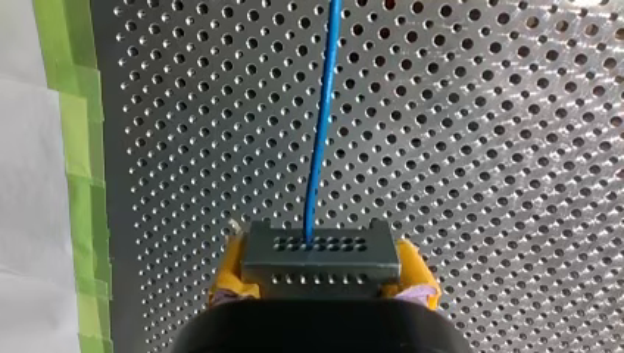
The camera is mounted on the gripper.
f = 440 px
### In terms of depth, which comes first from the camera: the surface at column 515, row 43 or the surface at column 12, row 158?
The surface at column 515, row 43 is closer.

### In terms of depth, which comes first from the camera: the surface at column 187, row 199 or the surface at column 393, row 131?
The surface at column 393, row 131 is closer.

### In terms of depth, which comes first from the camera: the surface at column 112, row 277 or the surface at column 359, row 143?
The surface at column 359, row 143 is closer.

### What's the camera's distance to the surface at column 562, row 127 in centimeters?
Somewhere near 34.0 cm.

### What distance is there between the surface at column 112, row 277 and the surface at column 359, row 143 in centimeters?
It's about 31.1 cm.

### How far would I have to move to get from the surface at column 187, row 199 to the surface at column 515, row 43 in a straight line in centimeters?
Best guess: 30.7 cm.

